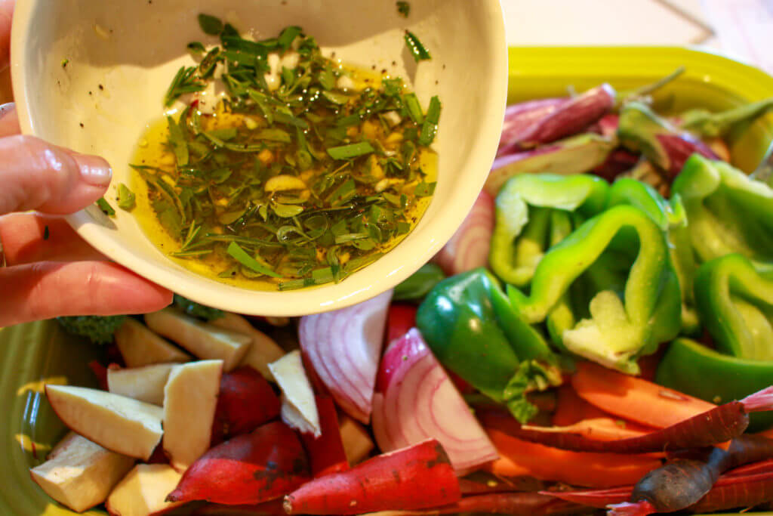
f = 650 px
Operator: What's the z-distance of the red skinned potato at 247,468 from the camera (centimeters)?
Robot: approximately 21.5 centimeters
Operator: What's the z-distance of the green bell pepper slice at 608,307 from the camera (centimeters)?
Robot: approximately 23.6 centimeters
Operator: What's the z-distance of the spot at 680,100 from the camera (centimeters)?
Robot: approximately 32.6 centimeters
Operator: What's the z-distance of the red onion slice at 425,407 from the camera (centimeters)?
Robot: approximately 23.9 centimeters
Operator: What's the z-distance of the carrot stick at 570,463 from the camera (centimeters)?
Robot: approximately 24.0 centimeters
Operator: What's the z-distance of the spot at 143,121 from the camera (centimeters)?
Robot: approximately 21.0 centimeters
